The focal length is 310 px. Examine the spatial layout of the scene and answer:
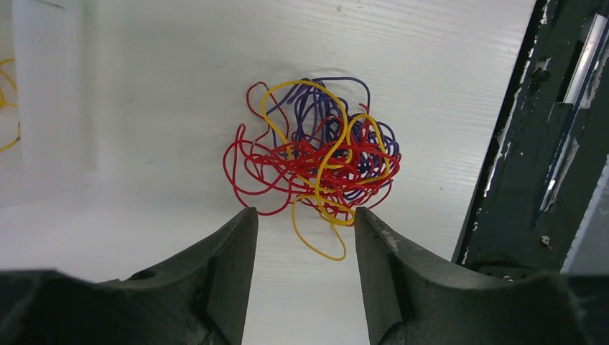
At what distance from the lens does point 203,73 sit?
8.31 inches

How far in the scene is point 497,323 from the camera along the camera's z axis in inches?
1.67

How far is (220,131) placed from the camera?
0.734 feet

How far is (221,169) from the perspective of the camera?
0.232 meters

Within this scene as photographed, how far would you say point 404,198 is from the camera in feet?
0.870

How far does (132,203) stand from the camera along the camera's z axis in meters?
0.228

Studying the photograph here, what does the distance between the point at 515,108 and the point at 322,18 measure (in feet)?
0.582

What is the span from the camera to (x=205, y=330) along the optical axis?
7.3 centimetres

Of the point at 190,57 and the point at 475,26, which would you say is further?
the point at 475,26

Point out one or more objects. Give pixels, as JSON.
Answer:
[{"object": "cables", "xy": [313, 154]}]

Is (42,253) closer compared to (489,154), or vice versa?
(42,253)

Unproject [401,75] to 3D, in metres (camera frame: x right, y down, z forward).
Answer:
(0.069, -0.074, 0.234)

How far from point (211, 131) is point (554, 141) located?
0.956 feet

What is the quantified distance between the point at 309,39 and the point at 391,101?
7.8 centimetres

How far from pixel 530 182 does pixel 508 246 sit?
0.212ft

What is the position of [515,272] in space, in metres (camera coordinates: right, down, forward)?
(0.202, 0.097, 0.301)

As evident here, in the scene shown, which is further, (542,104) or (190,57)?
(542,104)

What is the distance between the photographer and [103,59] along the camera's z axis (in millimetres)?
199
